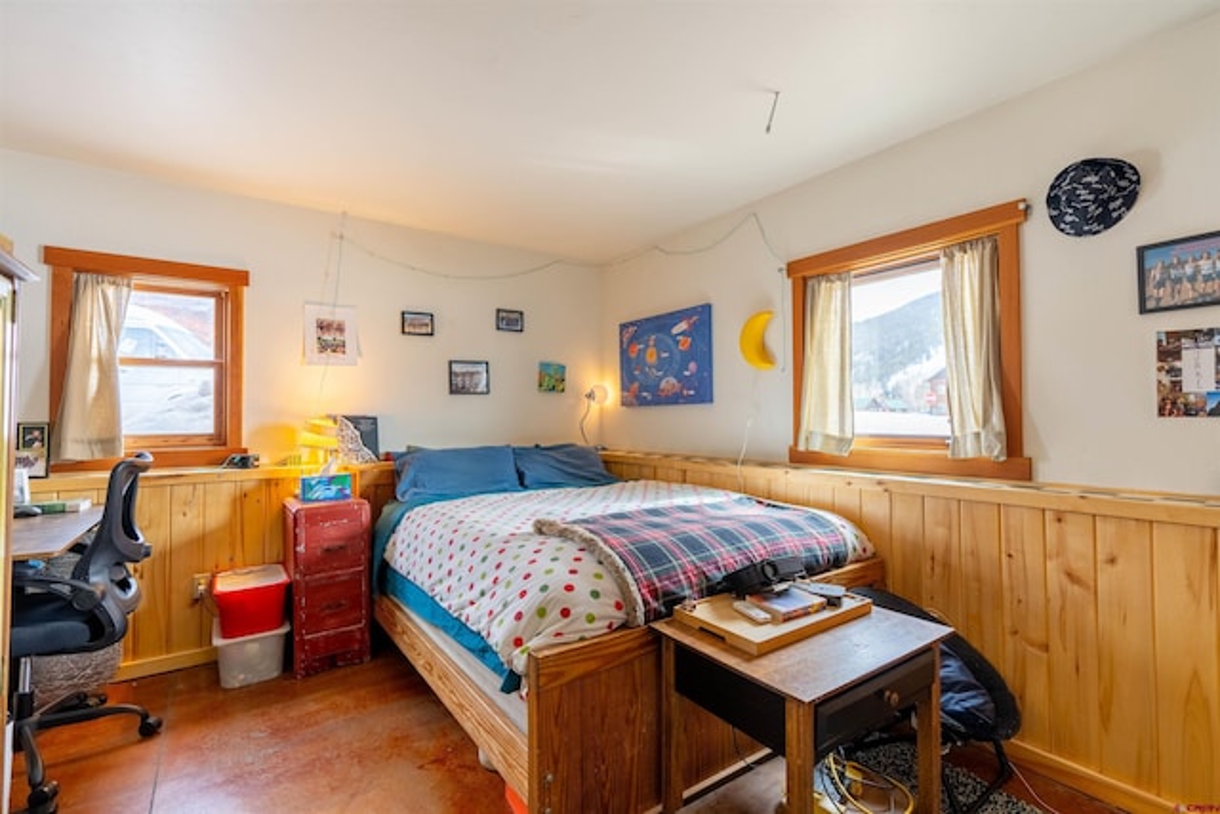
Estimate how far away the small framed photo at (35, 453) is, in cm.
250.0
